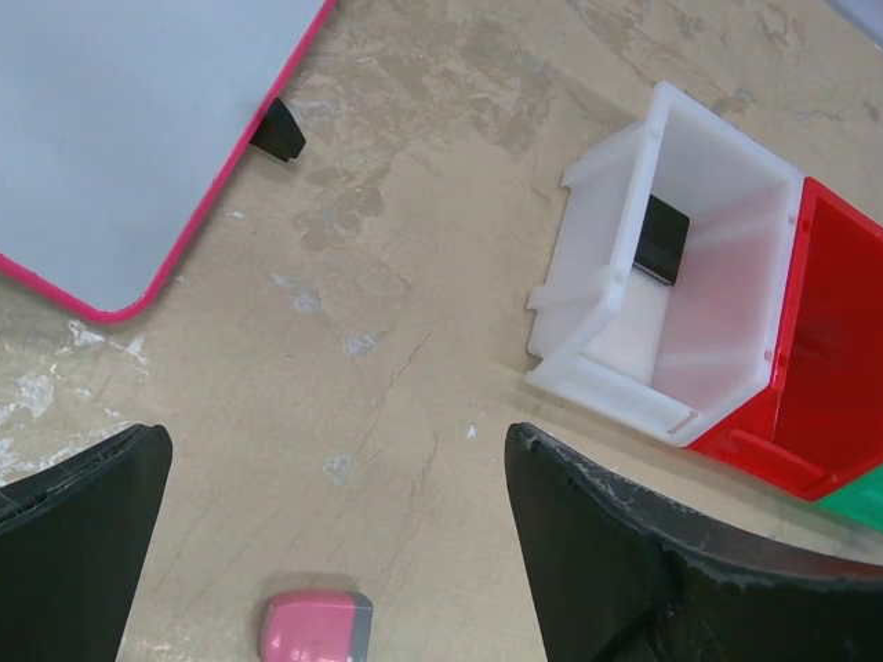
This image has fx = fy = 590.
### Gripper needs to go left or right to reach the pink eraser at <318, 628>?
left

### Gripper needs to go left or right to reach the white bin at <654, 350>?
right

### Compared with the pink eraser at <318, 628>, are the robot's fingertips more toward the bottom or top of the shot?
Top

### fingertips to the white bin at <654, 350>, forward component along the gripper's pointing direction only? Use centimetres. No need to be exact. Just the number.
19

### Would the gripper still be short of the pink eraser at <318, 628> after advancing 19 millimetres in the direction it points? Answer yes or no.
No

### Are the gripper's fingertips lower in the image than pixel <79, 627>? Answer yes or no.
No

